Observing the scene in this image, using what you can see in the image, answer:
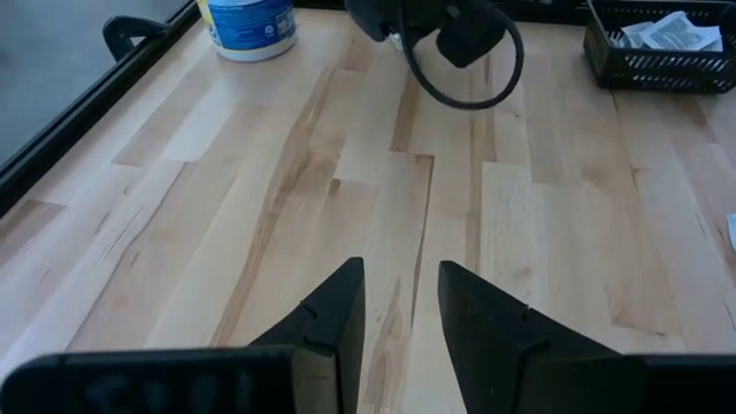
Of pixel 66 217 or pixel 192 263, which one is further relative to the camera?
pixel 66 217

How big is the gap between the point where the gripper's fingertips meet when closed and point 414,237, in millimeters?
187

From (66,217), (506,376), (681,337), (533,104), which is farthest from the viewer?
(533,104)

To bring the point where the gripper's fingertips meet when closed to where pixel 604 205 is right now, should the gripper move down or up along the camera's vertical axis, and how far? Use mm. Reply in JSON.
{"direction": "up", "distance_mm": 23}

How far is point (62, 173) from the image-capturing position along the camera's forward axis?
35.1 cm

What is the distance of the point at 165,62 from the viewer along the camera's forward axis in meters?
0.46

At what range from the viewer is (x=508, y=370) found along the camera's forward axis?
0.06 metres

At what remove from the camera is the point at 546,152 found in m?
0.35

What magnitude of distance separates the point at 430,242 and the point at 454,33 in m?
0.20

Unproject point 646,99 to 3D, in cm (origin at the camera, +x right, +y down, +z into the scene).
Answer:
(29.4, -11.8, 39.3)

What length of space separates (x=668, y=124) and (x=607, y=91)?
0.225ft

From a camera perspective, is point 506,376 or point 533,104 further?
point 533,104

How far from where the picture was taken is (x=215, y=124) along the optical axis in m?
0.39

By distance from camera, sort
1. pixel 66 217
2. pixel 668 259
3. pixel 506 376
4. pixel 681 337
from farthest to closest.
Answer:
1. pixel 66 217
2. pixel 668 259
3. pixel 681 337
4. pixel 506 376

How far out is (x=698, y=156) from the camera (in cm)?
34.0

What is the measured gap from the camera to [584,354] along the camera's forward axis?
0.06 meters

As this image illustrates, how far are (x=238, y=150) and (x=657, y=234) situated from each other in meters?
0.37

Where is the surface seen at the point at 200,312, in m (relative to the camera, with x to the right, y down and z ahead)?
(-0.120, 0.072, 0.261)

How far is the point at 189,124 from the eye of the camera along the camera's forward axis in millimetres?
388

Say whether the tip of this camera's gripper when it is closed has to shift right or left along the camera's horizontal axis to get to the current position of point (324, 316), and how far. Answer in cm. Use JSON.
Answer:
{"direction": "left", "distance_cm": 1.9}

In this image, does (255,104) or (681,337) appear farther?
(255,104)

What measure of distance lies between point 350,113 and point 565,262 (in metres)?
0.25

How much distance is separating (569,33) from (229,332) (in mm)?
523

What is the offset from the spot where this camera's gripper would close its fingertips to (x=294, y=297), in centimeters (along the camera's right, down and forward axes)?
(-6.5, 4.3, 15.7)

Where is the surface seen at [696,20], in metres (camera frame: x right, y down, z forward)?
(0.373, -0.218, 0.424)

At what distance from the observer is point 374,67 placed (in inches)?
17.45

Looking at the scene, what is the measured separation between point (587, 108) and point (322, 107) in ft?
0.91
